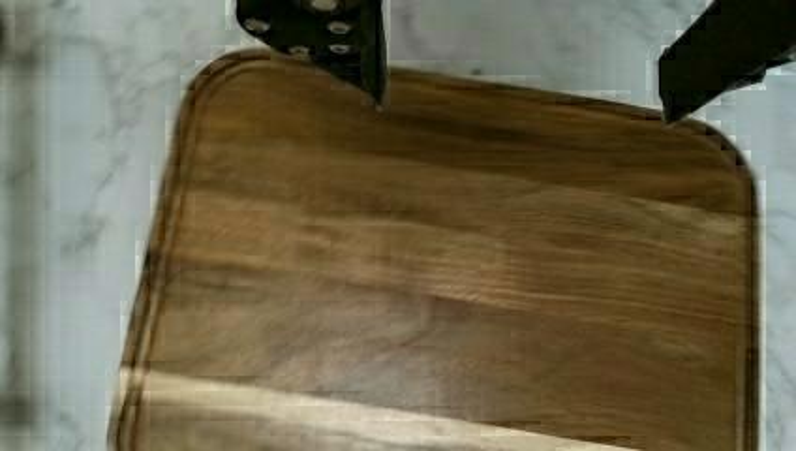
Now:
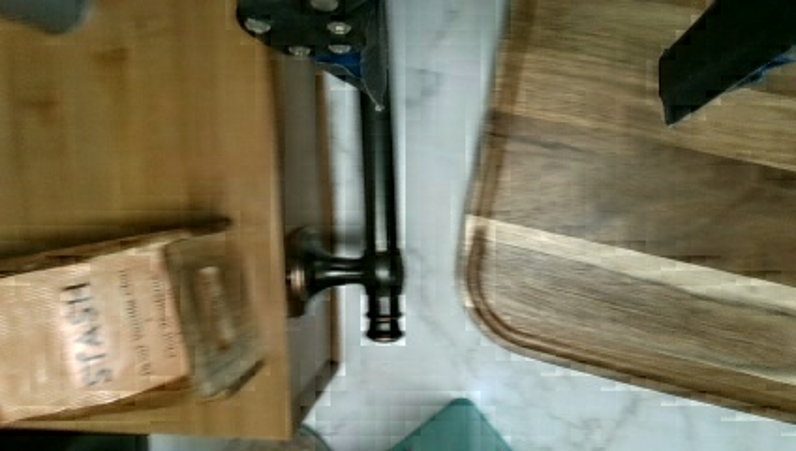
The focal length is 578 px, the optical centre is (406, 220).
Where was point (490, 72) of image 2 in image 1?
[160, 212]
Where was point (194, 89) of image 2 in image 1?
out of view
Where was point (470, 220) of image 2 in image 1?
[127, 375]
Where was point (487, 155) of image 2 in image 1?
[147, 299]
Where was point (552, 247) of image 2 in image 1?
[221, 400]
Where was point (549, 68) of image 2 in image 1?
[215, 207]
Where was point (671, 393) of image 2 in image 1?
out of view
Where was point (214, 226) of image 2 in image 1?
out of view
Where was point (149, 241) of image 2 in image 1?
out of view
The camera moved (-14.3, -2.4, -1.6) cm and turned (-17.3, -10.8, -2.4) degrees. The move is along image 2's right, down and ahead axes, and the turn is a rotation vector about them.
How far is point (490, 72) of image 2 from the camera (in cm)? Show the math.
In image 1: (160, 212)
Lens distortion: small
Without the rotation = (160, 212) rotated by (17.3, 10.8, 2.4) degrees = (276, 29)
Shift in x = 276 - 490 = -214 px
Pixels from centre = 276 - 406 = -130 px
Depth = (focal length × move right - pixels from centre × move ahead) / shift = (578 × (-14.3) - (-130) × (-1.6)) / (-214) = (-8265.4 - 208) / (-214) = -8473.4 / (-214) = 39.6 cm
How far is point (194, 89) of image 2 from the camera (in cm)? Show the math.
In image 1: out of view, so can't triangulate
Depth by eye ≈ 29.5 cm
